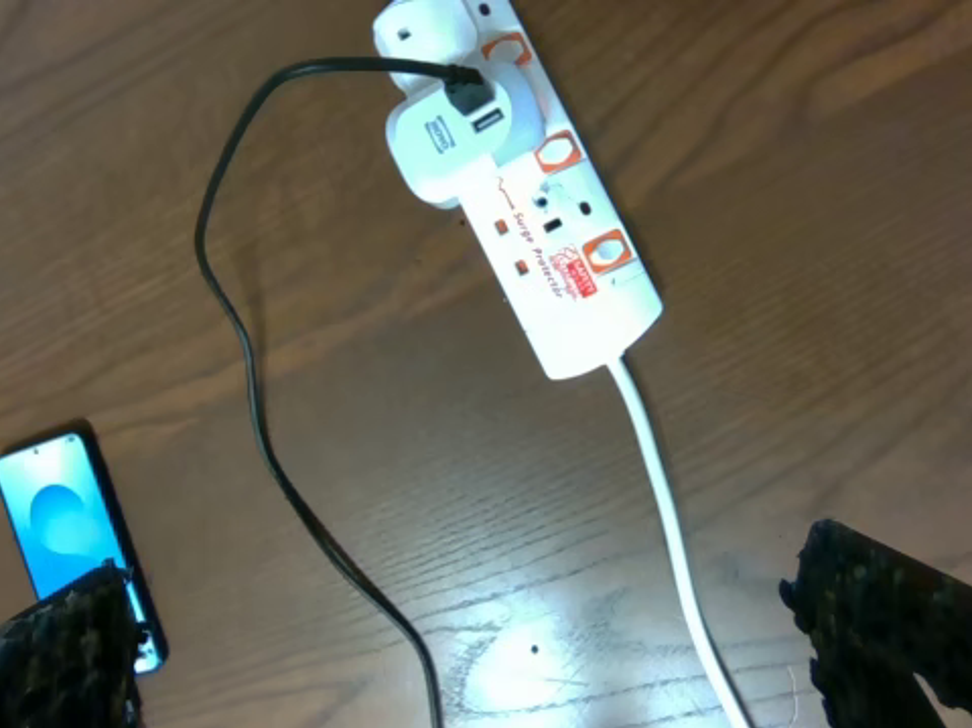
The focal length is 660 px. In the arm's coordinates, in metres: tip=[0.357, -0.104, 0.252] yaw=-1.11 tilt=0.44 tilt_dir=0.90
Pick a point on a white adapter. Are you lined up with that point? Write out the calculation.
White adapter: at (490, 155)
Spot straight below the gripper: (537, 411)
Gap right in the image ≈ -0.018 m
Gap up in the image ≈ 0.118 m
Image right, in the arm's axes = (cos(yaw), sin(yaw)) = (cos(-1.11), sin(-1.11)) = (0.445, -0.896)
Image up, in the arm's axes = (-sin(yaw), cos(yaw)) = (0.896, 0.445)
Move = gap right × image right + gap up × image up = -0.018 × (0.445, -0.896) + 0.118 × (0.896, 0.445) = (0.098, 0.069) m
New position = tip + move = (0.357, -0.104) + (0.098, 0.069) = (0.455, -0.035) m
Length of the move = √(0.098² + 0.069²) = 0.120 m
Lined up (within 0.02 m)? 0.120 ≥ 0.02, so no
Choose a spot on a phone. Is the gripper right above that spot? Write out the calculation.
Phone: at (51, 473)
Spot straight below the gripper: (537, 411)
Gap right in the image ≈ -0.295 m
Gap up in the image ≈ -0.046 m
Image right, in the arm's axes = (cos(yaw), sin(yaw)) = (cos(-1.11), sin(-1.11)) = (0.445, -0.896)
Image up, in the arm's axes = (-sin(yaw), cos(yaw)) = (0.896, 0.445)
Move = gap right × image right + gap up × image up = -0.295 × (0.445, -0.896) + (-0.046) × (0.896, 0.445) = (-0.172, 0.244) m
New position = tip + move = (0.357, -0.104) + (-0.172, 0.244) = (0.185, 0.140) m
Length of the move = √((-0.172)² + 0.244²) = 0.299 m
Lined up (within 0.02 m)? 0.299 ≥ 0.02, so no
